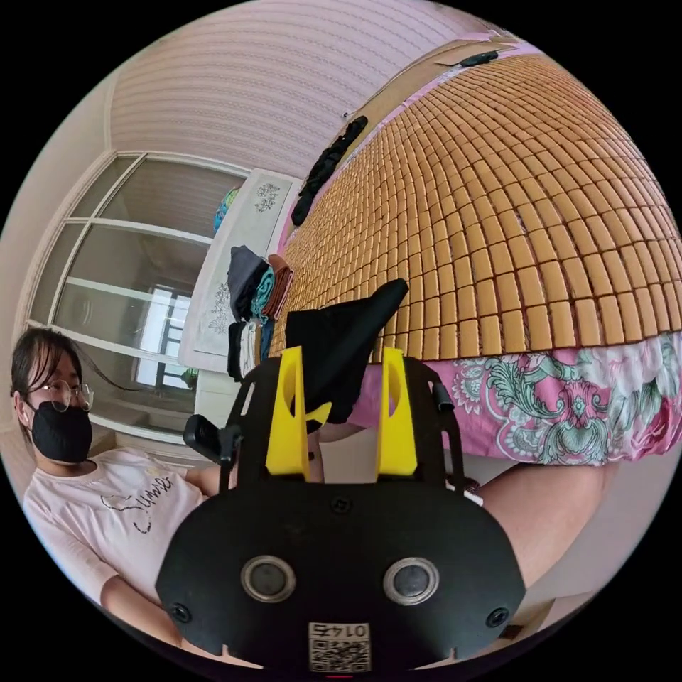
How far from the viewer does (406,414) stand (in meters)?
0.07

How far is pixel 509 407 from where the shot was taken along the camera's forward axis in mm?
128

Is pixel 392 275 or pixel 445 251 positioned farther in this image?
pixel 392 275

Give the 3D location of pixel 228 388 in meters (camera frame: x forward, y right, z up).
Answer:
(1.211, -0.768, -0.270)

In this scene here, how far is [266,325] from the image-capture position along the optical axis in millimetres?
902

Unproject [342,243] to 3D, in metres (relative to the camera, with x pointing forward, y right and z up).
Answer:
(0.470, 0.004, 0.269)

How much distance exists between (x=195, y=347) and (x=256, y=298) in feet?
2.05

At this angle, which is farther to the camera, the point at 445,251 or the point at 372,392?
the point at 372,392

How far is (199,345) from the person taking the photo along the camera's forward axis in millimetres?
1047

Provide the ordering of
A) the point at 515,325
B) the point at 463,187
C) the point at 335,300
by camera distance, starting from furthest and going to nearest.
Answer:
1. the point at 335,300
2. the point at 463,187
3. the point at 515,325

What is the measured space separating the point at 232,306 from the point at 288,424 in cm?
88.6

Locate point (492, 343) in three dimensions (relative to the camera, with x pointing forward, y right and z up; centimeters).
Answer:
(15.0, 13.7, 0.4)

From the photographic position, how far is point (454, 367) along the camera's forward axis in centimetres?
18.2

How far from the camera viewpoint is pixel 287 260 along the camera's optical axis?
105.3 centimetres

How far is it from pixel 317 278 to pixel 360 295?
0.826 feet

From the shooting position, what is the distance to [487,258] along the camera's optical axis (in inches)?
6.28

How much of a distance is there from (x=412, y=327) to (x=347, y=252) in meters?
0.29

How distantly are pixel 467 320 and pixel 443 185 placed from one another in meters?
0.22

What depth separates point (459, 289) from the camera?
188mm

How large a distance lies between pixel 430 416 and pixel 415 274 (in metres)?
0.22

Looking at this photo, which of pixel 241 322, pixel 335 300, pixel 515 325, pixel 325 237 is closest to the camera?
pixel 515 325

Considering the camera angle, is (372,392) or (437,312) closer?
(437,312)

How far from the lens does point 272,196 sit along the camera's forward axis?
4.371 feet
